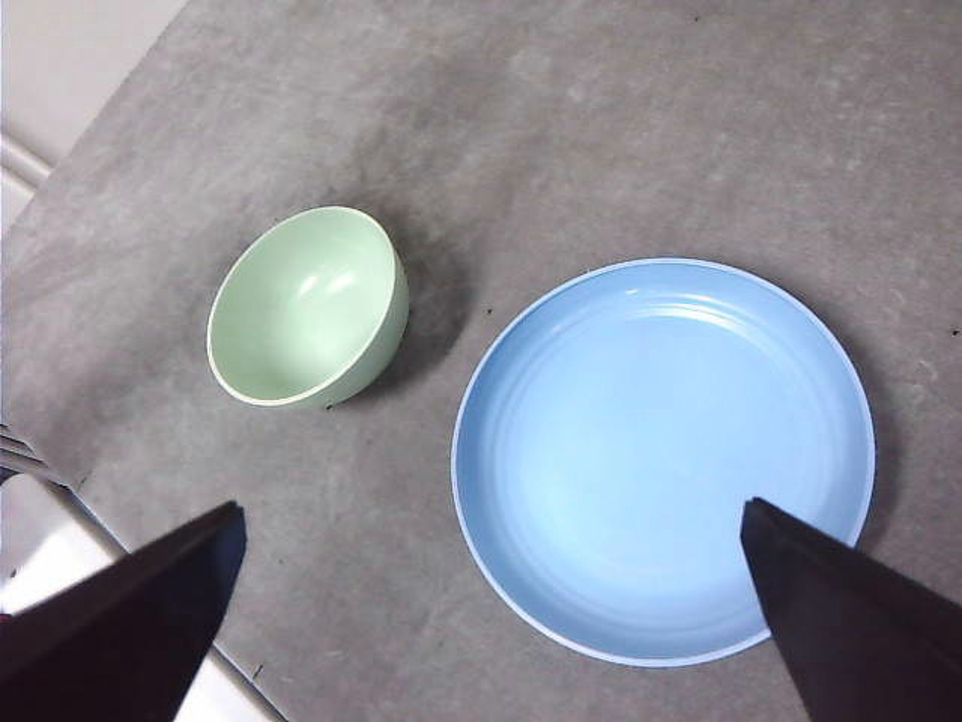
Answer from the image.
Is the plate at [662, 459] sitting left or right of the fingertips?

Looks like right.

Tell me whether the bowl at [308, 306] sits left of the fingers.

yes

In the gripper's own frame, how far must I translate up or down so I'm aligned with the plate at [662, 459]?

It's 0.098 meters down.

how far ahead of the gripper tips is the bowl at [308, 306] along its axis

0.346 meters ahead.

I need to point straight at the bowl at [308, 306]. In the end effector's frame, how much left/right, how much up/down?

Shift 0.127 meters left and 0.063 meters down.

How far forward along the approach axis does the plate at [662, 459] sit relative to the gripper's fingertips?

Around 0.195 meters forward.

